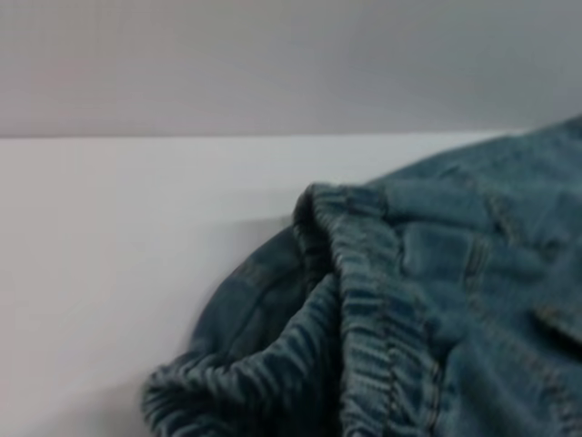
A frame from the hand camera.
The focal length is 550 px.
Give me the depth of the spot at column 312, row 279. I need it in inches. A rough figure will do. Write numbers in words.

eleven inches

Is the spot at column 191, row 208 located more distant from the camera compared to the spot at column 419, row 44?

no

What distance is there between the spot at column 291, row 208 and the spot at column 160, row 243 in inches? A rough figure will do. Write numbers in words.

three inches

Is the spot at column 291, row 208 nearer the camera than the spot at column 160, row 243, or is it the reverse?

the spot at column 160, row 243

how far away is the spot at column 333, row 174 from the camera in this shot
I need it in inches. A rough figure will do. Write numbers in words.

fifteen inches

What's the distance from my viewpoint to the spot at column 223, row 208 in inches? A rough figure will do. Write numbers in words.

thirteen inches

